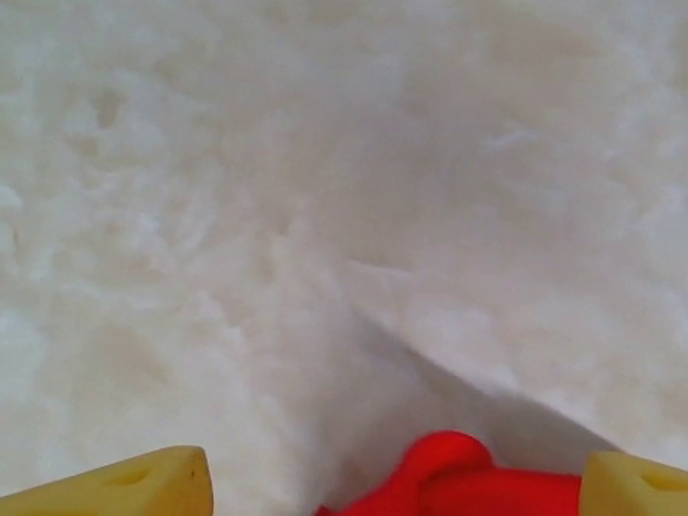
the point at (461, 404) z distance from camera: 19.4 centimetres
the point at (281, 188) observed depth: 20.6 centimetres
the point at (201, 353) depth value: 19.7 centimetres
the point at (536, 138) camera distance: 20.8 centimetres
the point at (627, 287) distance to camera: 20.0 centimetres
